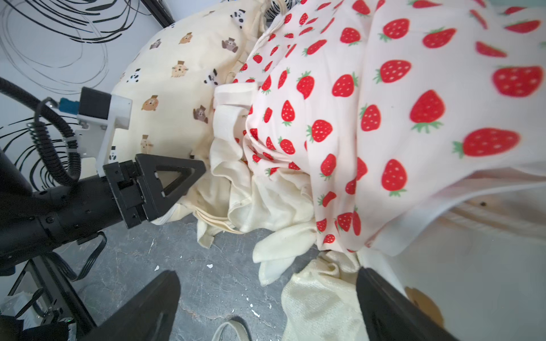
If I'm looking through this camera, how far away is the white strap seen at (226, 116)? It's roughly 26.1 cm from the lens.
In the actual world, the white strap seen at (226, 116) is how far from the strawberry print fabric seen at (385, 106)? 19.5 cm or so.
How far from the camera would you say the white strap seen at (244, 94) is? Maybe 25.0 cm.
